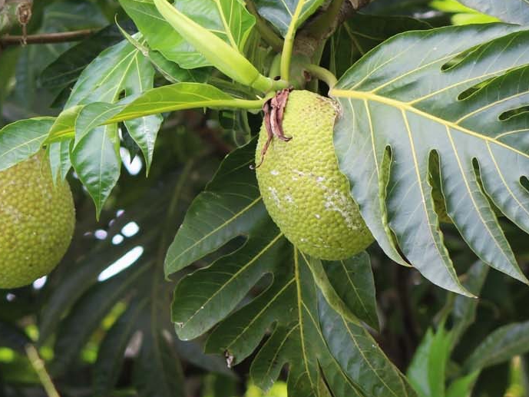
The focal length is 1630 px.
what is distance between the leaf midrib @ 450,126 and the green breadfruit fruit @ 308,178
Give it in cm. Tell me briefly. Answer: Estimated: 13 centimetres.
